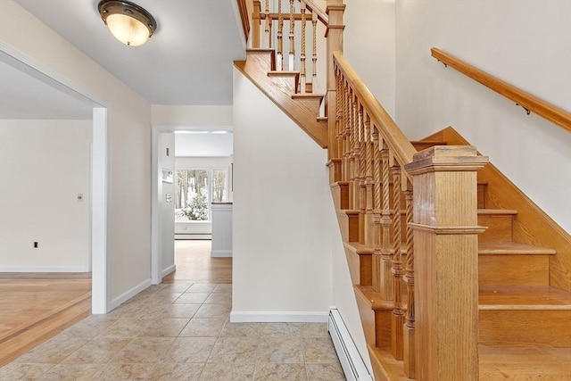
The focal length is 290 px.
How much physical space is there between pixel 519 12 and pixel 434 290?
71.8 inches

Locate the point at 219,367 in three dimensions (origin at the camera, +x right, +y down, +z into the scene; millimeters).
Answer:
(-406, 1079, 1779)

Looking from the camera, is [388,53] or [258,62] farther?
[388,53]

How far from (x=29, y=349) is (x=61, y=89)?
6.28 ft

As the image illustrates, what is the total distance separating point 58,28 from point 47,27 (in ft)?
0.22

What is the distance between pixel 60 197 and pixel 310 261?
157 inches

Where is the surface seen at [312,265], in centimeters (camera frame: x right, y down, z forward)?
(23, 63, 246)

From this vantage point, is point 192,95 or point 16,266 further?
point 16,266

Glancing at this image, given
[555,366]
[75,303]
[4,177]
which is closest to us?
[555,366]

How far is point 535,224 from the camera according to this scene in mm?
1507

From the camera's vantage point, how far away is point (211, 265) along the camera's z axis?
4707 millimetres

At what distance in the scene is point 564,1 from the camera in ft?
4.49

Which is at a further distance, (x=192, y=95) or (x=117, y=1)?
(x=192, y=95)

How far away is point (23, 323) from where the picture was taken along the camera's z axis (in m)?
2.44

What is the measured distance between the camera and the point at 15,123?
424cm

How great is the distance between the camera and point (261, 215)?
2471mm

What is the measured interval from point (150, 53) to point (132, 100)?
98 centimetres

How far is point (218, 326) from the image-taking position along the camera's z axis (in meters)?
2.35

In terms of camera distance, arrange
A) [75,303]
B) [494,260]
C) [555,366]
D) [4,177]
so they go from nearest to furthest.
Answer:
[555,366] < [494,260] < [75,303] < [4,177]

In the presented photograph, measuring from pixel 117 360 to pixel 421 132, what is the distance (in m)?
2.96

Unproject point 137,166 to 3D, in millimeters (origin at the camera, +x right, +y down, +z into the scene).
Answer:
(-1654, -270, 3264)

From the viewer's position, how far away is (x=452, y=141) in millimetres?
2191

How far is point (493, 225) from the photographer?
1613 millimetres
